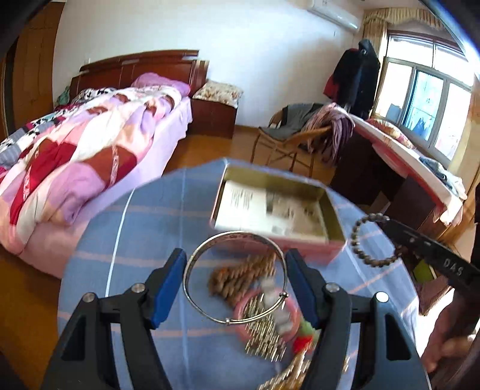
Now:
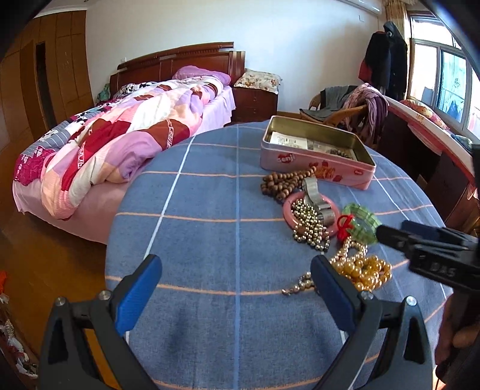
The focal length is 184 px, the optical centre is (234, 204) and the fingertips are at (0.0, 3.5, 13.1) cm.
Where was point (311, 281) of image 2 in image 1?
out of view
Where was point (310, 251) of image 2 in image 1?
[264, 364]
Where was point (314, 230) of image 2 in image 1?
[269, 343]
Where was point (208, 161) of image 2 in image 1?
[146, 236]
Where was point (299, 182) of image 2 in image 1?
[254, 277]
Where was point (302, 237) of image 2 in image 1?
[255, 353]
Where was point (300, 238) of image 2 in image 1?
[253, 353]
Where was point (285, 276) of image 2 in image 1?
out of view
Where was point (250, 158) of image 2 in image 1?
[197, 230]
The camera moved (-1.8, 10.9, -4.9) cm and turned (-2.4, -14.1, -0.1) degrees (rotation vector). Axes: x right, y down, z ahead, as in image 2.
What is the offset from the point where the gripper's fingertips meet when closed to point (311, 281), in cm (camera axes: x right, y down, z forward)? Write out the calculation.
Match in image 1: out of view, so can't triangulate
Estimated depth ≈ 15.1 cm
Right of the camera ≈ 7.2 cm
Down from the camera ≈ 7.2 cm
Offset = (right, down, depth) - fingertips = (7.2, 7.2, 15.1) - (0.0, 3.5, 13.1) = (7.2, 3.7, 2.0) cm
Is that point where the fingertips would close? no
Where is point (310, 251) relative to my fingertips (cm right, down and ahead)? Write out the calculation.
Match in image 1: (264, 364)
Lens distortion: too large to triangulate
Estimated depth ≈ 18.2 cm
Right of the camera ≈ 8.2 cm
Down from the camera ≈ 5.0 cm
Offset = (right, down, depth) - fingertips = (8.2, 5.0, 18.2) - (0.0, 3.5, 13.1) = (8.2, 1.5, 5.1) cm
Is that point where the fingertips would close? no
